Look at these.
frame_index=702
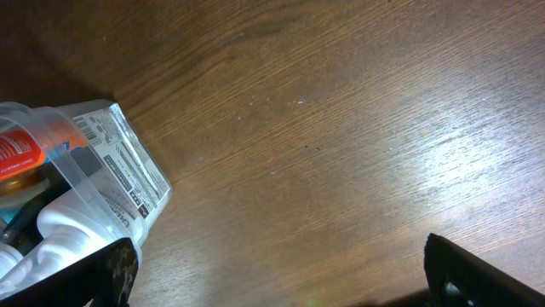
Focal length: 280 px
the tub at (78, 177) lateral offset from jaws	4.7 inches left
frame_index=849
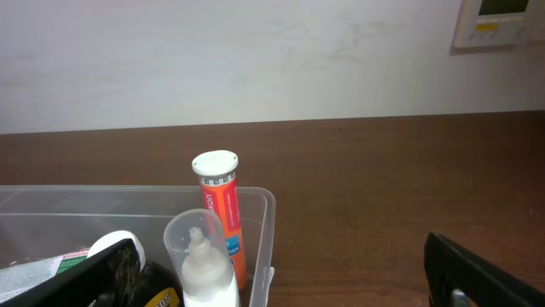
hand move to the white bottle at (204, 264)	1.4 inches left; 1.8 inches down; 1.5 inches forward
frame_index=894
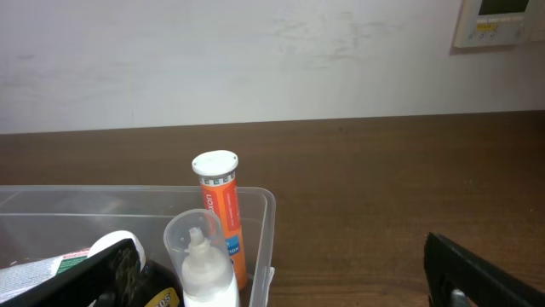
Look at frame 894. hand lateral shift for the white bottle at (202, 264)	1.4 inches left
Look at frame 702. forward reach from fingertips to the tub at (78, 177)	3.0 inches
